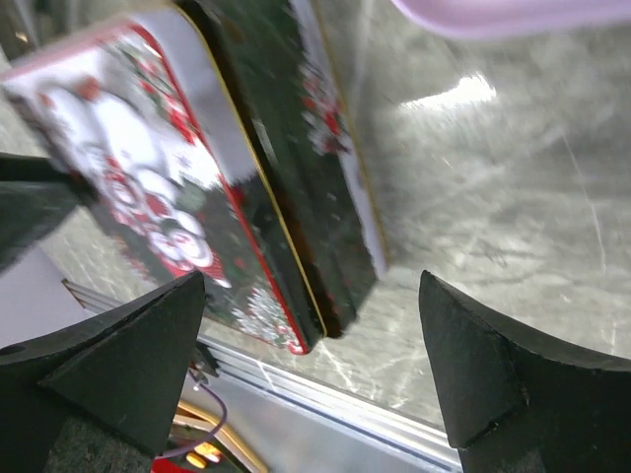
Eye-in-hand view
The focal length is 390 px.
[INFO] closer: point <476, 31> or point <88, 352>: Point <88, 352>.
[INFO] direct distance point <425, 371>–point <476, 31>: 0.232 m.
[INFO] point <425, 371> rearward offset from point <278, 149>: 0.130 m.
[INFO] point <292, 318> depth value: 0.184 m.
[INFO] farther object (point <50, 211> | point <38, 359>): Point <50, 211>.
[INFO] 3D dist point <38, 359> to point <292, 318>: 0.123 m.
